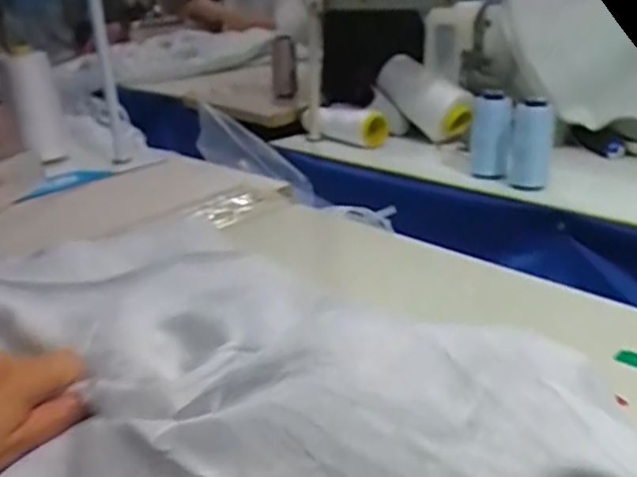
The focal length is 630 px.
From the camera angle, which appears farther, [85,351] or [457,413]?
[85,351]

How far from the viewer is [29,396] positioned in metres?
0.372

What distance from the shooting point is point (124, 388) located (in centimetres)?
38.8

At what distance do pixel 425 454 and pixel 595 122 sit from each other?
0.811 m

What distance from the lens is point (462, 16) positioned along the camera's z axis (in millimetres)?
1045

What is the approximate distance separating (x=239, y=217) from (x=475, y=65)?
0.543m

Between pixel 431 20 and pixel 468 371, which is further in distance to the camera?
pixel 431 20

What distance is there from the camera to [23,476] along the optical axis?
13.87 inches

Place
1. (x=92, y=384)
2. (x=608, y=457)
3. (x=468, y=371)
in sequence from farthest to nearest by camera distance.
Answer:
(x=92, y=384)
(x=468, y=371)
(x=608, y=457)

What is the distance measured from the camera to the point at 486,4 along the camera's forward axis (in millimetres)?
1021

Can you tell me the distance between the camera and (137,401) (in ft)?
1.255

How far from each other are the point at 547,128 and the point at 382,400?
588 millimetres

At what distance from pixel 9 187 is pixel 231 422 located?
599 millimetres

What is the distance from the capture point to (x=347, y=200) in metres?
0.922

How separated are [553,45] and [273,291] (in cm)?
63.3

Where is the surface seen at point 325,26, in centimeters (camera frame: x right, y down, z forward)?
(1.1, -35.8, 106.5)

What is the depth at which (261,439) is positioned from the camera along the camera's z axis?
0.285 metres

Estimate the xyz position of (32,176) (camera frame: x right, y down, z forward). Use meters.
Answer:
(-0.370, -0.080, 0.819)

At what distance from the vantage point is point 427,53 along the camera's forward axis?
1094 millimetres

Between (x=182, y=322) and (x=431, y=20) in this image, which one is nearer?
(x=182, y=322)

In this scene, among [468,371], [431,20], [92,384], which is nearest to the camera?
[468,371]

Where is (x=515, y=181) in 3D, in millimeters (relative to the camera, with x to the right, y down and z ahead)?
(255, -74, 816)

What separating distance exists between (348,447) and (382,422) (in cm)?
1.8
